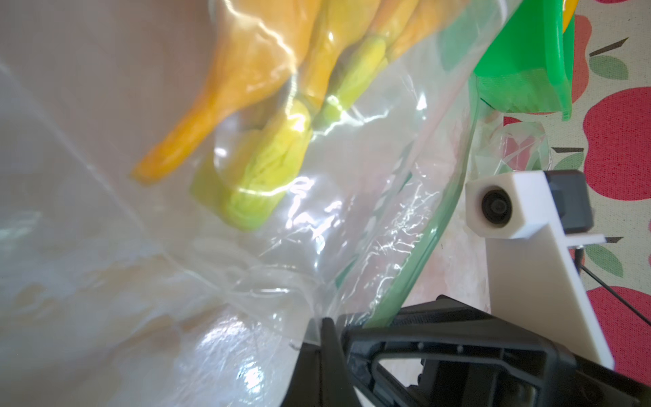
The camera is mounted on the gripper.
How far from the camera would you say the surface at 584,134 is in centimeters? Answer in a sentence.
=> The surface at 584,134 is at a depth of 44.7 centimetres.
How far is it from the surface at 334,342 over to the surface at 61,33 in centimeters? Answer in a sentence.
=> The 3D distance between the surface at 334,342 and the surface at 61,33 comes to 12.3 centimetres.
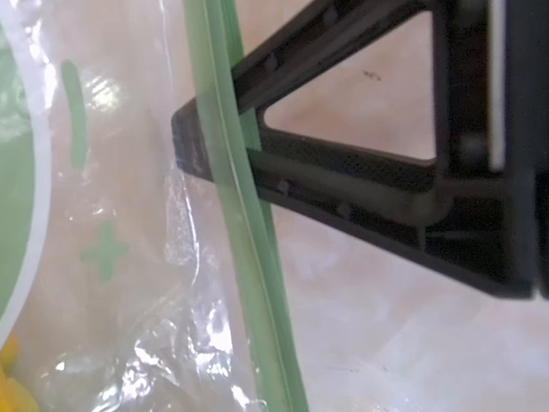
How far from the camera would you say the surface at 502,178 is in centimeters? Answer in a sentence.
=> The surface at 502,178 is at a depth of 8.4 centimetres.
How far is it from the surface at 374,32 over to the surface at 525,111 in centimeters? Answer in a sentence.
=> The 3D distance between the surface at 374,32 and the surface at 525,111 comes to 3.2 centimetres.
